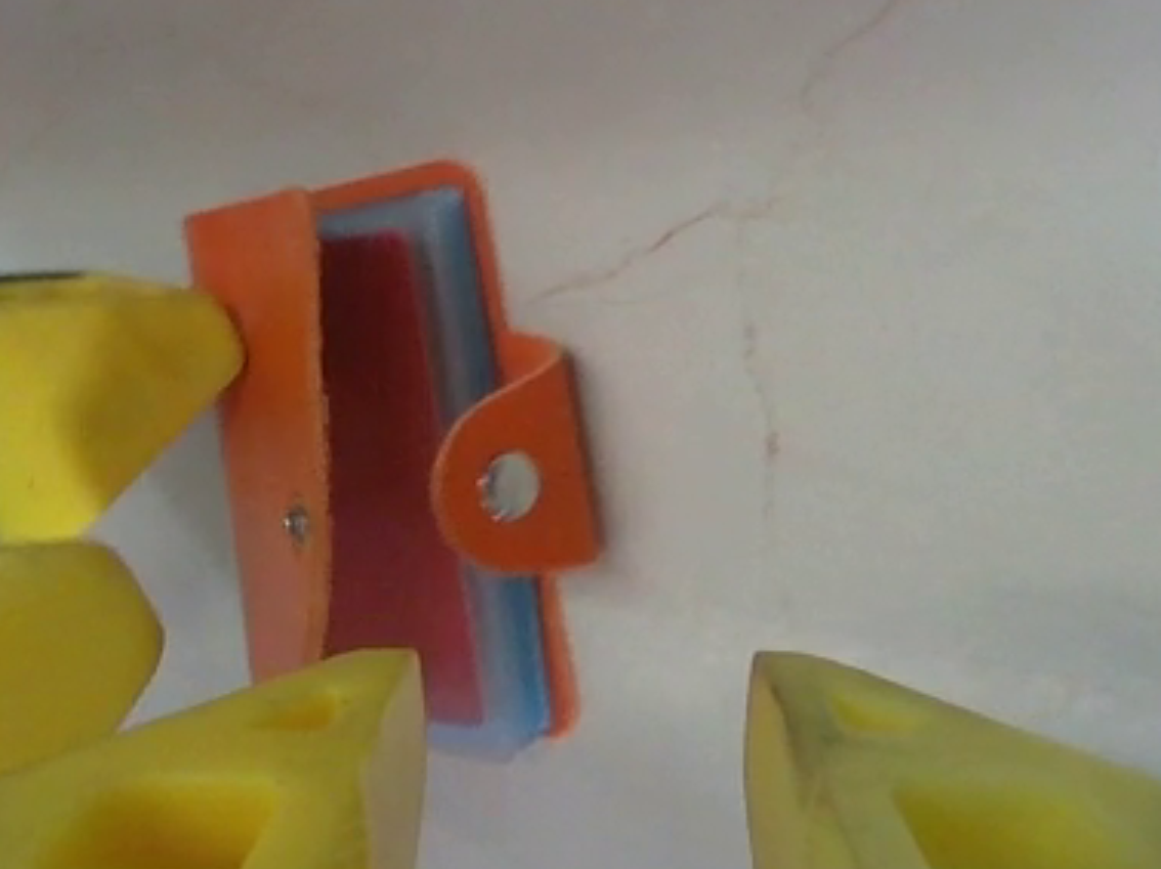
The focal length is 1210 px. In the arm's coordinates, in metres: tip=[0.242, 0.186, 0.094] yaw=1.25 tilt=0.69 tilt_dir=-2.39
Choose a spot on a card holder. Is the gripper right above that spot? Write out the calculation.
Card holder: pixel (397, 462)
Spot straight below the gripper: (953, 451)
Offset right in the image: about -0.090 m
Offset up in the image: about -0.016 m
Image right, in the arm's axes = (cos(yaw), sin(yaw)) = (cos(1.25), sin(1.25)) = (0.315, 0.949)
Image up, in the arm's axes = (-sin(yaw), cos(yaw)) = (-0.949, 0.315)
Move = offset right * image right + offset up * image up = -0.090 * (0.315, 0.949) + (-0.016) * (-0.949, 0.315) = (-0.013, -0.090) m
Goal = tip + move = (0.242, 0.186) + (-0.013, -0.090) = (0.229, 0.096) m
Distance to move = sqrt((-0.013)^2 + (-0.090)^2) = 0.091 m
Lined up (within 0.02 m)? 0.091 >= 0.02, so no
